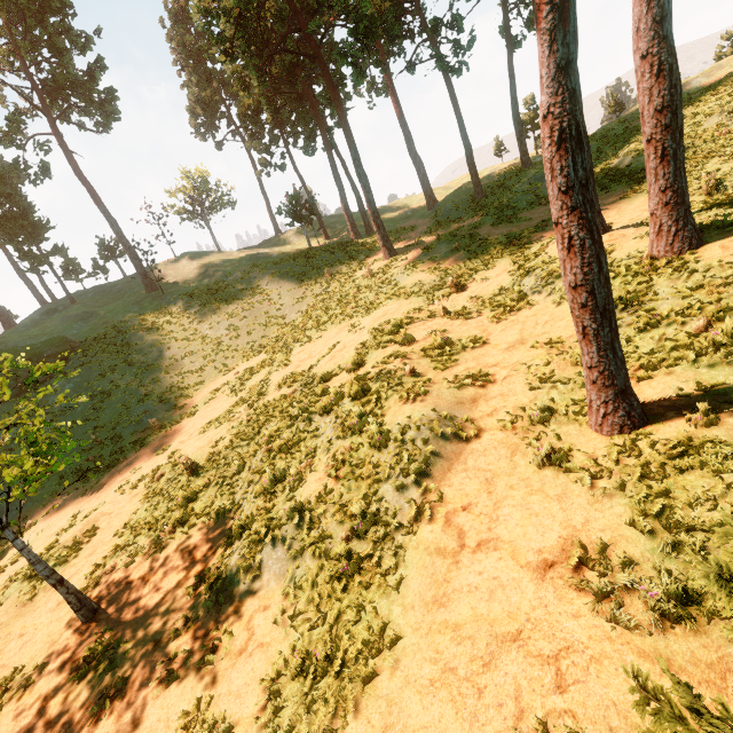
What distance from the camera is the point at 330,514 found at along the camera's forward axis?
7.89 metres

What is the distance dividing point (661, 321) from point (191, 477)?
1485 cm

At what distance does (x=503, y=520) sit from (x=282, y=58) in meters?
40.6

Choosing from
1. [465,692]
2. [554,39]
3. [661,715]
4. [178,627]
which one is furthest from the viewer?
[178,627]

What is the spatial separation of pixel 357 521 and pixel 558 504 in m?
3.54

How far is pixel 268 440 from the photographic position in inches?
485

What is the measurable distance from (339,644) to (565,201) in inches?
290

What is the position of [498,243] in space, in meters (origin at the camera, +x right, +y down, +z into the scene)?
(6.92, -6.44, 19.17)

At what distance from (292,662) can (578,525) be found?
15.2 feet

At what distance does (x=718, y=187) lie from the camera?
44.1 feet

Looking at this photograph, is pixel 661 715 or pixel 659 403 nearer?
pixel 661 715

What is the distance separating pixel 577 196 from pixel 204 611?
10.4 meters

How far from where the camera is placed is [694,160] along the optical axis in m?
16.1

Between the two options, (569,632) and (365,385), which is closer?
(569,632)

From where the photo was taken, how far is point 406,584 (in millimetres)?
5762

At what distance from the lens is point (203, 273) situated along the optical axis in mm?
39594

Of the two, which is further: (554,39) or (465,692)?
(554,39)

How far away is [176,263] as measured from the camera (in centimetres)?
4412

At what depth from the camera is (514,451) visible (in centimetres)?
702

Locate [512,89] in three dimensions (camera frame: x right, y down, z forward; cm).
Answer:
(1115, -2112, 2798)

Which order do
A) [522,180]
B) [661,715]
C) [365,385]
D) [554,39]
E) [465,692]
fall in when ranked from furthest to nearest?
[522,180] → [365,385] → [554,39] → [465,692] → [661,715]

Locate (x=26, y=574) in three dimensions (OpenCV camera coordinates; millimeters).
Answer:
(-11242, 6882, 12133)

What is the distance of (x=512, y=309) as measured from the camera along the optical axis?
12570mm
